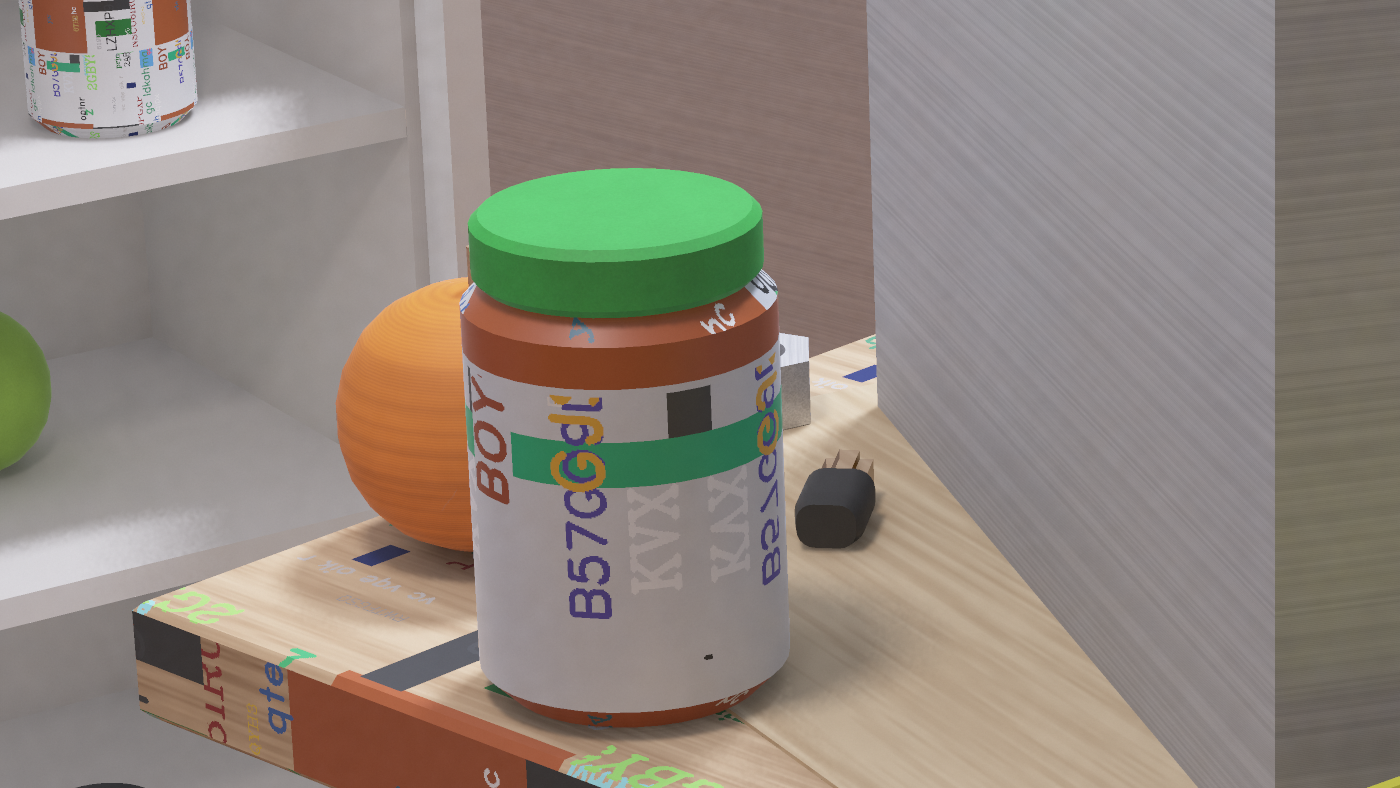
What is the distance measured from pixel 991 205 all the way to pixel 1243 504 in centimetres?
17.5

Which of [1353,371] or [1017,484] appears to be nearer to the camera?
[1353,371]

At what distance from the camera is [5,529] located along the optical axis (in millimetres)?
2224

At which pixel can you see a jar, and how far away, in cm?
[625,446], 106.0 cm

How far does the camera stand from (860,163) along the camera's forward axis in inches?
182.43

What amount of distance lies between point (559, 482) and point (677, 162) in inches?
141.75

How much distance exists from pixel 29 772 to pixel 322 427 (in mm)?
244

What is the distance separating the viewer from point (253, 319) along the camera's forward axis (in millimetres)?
2365

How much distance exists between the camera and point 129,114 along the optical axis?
214.9 centimetres

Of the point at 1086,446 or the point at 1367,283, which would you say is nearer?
the point at 1367,283

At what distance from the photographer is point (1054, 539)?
1132mm

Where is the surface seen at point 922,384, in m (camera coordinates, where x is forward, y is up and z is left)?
(1.232, 0.002, -0.055)

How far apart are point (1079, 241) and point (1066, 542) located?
75 mm

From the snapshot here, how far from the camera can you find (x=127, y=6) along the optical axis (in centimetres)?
213.4

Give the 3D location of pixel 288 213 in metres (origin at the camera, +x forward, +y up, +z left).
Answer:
(2.309, 0.083, 0.189)

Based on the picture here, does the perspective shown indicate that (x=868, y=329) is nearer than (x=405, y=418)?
No

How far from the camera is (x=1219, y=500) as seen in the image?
1011mm

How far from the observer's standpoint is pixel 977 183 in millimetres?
1162
